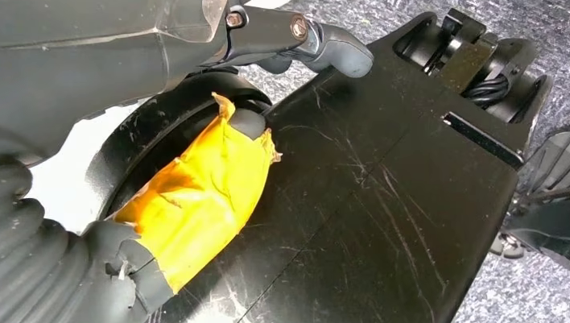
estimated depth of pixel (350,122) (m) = 0.12
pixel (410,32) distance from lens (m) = 0.16
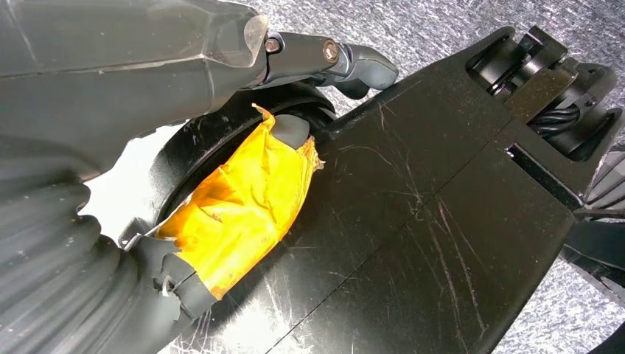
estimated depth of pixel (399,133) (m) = 0.11
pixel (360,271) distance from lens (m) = 0.09
